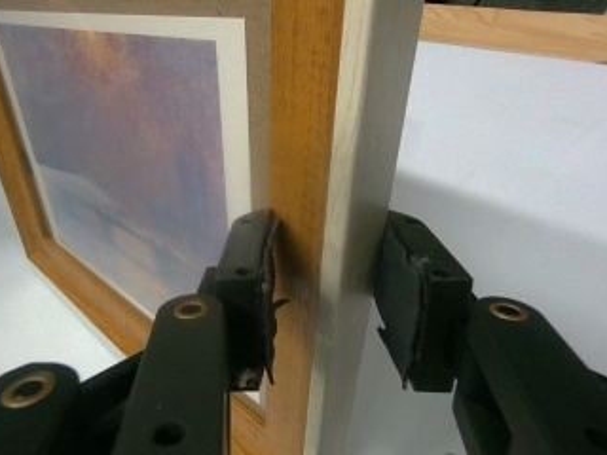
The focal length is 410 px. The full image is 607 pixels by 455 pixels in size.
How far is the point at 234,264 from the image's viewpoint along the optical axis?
8.0cm

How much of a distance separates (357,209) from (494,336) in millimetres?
34

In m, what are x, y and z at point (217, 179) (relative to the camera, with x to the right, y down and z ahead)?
(-0.028, -0.016, 0.133)

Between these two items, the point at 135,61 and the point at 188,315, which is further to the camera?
the point at 135,61

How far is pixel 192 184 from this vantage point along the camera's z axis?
15.0cm

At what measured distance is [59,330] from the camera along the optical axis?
24.1 cm

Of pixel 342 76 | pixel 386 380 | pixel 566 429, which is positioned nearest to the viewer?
pixel 566 429

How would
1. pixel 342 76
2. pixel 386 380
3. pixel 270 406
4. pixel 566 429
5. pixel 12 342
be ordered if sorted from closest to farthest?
pixel 566 429, pixel 342 76, pixel 270 406, pixel 386 380, pixel 12 342

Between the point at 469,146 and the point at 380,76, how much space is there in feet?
0.664

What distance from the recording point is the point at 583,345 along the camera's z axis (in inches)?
6.88

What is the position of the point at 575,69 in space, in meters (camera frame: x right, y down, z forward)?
(0.179, -0.104, 0.278)

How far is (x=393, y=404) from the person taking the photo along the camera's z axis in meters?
0.177

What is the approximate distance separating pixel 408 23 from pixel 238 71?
0.140ft

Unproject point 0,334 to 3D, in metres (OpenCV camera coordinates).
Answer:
(-0.195, 0.069, 0.253)

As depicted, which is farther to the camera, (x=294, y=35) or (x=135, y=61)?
(x=135, y=61)

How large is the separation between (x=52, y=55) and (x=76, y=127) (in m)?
0.033

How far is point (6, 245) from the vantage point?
310 mm

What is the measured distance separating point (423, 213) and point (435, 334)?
0.165 meters

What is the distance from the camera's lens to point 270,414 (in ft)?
0.434

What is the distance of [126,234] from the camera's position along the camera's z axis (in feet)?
0.650

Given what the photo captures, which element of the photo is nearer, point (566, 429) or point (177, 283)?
point (566, 429)

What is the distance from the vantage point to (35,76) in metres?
0.198

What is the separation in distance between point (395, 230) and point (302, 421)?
0.204ft
